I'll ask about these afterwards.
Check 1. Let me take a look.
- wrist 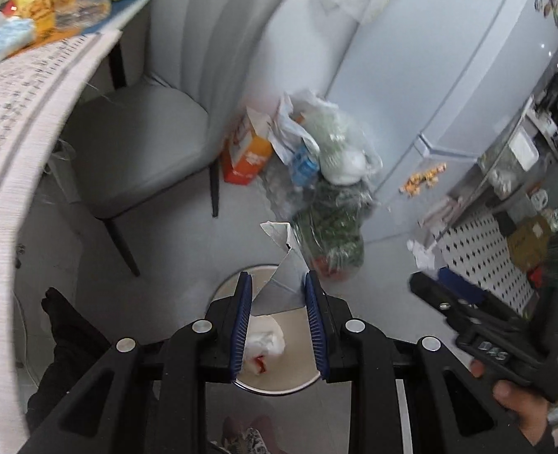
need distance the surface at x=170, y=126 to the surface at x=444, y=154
~84.1 centimeters.
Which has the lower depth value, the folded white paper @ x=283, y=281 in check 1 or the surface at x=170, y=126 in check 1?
The folded white paper @ x=283, y=281 in check 1.
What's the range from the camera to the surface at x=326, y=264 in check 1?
~89.1 centimeters.
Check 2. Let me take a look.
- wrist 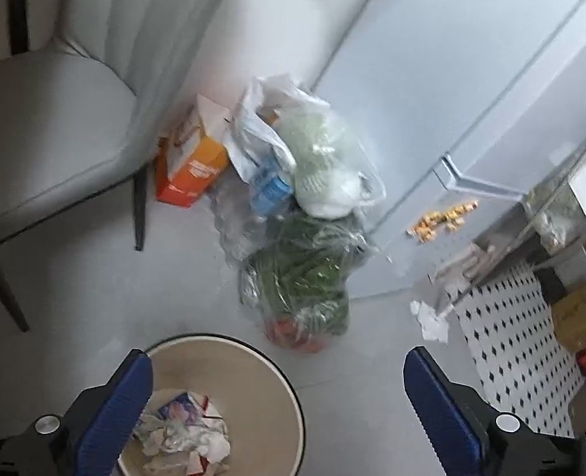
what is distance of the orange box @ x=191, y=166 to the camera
~93.3 centimeters.
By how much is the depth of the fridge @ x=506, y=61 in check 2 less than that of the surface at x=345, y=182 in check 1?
26.7 centimeters.
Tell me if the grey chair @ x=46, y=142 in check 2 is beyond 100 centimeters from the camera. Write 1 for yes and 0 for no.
0
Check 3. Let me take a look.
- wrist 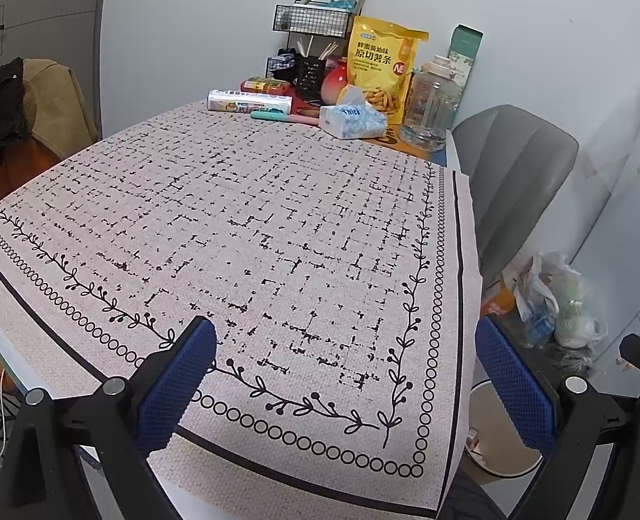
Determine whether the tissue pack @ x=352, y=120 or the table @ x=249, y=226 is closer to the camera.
The table.
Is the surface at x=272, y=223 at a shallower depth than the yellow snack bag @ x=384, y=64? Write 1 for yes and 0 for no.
1
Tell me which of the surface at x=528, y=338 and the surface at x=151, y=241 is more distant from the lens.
The surface at x=528, y=338.
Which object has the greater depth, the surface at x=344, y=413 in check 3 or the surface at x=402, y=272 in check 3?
The surface at x=402, y=272 in check 3.
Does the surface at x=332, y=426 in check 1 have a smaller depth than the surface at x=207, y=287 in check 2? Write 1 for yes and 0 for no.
1
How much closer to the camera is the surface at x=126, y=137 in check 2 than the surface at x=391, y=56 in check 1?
10.5 centimeters.
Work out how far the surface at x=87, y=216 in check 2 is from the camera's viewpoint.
~95.6 centimeters.
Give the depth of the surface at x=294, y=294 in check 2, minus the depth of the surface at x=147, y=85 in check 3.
-57.9 centimeters.
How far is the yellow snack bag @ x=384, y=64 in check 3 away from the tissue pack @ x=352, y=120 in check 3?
~24.9 centimeters.
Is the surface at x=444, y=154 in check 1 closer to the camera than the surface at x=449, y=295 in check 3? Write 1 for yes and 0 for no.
0
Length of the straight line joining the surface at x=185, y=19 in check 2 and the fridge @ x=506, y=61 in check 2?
~57.0 centimeters.
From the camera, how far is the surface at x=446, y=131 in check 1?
~57.2 centimeters.
